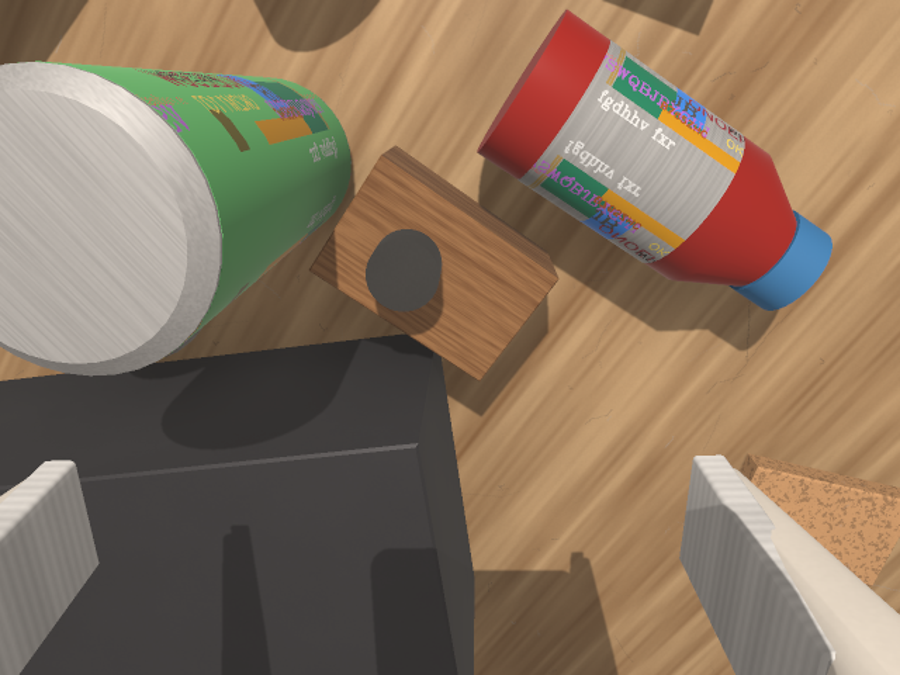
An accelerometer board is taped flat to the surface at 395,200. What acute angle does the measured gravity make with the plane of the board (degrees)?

90

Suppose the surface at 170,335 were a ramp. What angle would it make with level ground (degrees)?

45

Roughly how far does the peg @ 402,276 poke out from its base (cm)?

1.6

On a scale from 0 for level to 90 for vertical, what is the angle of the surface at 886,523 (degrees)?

0

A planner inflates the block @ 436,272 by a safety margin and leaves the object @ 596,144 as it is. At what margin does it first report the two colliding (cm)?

1.5

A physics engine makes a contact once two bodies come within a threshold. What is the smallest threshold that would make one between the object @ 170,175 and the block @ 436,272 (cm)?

0.5

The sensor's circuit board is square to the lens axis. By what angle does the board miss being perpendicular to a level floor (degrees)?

70

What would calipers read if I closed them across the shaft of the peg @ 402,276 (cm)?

2.1

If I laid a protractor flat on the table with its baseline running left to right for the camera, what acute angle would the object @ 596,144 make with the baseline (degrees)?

32

